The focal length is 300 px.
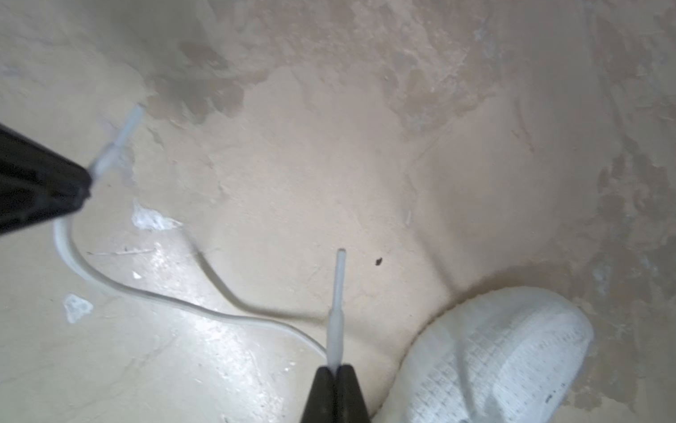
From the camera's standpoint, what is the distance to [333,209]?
19.1 cm

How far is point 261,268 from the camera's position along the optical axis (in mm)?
191

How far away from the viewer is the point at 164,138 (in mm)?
180

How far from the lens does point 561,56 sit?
0.192 meters

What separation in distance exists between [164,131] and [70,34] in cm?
7.1

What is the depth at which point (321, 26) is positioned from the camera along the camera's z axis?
7.11 inches

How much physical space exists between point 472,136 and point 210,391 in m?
0.229

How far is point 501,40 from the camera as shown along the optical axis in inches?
7.41

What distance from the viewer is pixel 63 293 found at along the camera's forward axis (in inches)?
7.24

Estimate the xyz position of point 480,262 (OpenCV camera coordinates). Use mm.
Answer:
(94, 32, 200)

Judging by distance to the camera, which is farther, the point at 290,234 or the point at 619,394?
the point at 619,394

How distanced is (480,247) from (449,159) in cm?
5.8

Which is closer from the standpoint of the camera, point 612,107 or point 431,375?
point 431,375

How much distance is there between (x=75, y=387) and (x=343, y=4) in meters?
0.278

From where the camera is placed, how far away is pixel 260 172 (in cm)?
18.5

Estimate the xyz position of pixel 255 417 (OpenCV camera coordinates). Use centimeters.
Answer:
(-5.5, 12.8, 19.9)

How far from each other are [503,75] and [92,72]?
246mm

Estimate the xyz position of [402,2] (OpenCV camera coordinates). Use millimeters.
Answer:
(38, -117, 182)

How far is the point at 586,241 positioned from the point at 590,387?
0.325 ft

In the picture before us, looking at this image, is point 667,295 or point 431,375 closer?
point 431,375

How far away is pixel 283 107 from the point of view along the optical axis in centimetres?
18.3
